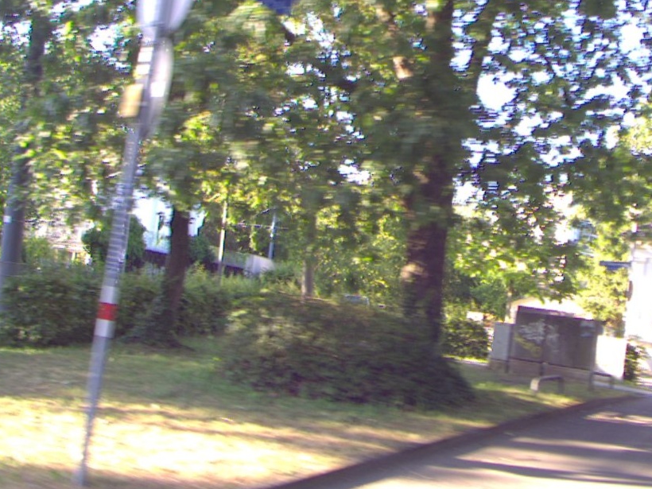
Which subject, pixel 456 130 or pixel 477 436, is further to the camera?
pixel 477 436

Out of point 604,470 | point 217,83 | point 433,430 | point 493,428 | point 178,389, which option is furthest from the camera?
point 178,389

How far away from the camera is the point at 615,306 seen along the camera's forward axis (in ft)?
145

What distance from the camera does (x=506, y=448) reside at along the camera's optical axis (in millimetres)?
8219

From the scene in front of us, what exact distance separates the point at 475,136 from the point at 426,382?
301 cm

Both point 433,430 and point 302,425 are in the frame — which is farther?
point 433,430

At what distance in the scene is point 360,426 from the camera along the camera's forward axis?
8.03 metres

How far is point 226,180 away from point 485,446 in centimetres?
477

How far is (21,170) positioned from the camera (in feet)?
46.0

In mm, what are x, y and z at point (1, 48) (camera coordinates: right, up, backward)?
(-3897, 2260, -10078)

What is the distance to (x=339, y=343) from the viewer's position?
945 cm

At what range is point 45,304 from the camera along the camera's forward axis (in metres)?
13.0

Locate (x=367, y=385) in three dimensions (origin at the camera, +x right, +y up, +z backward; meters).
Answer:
(0.51, -1.63, -9.33)

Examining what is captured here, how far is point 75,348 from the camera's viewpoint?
13330 mm

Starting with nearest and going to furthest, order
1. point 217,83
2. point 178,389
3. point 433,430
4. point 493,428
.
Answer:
1. point 217,83
2. point 433,430
3. point 493,428
4. point 178,389

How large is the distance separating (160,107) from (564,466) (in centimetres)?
520

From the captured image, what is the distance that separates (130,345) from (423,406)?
19.8 feet

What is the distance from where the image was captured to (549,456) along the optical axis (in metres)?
7.88

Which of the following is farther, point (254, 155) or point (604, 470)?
point (604, 470)

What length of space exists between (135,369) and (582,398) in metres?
7.23

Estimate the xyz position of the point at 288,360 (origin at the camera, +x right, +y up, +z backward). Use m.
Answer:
(-0.46, -1.40, -9.79)

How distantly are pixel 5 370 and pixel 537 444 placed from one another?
6.46 m

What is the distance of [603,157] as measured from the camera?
1487cm
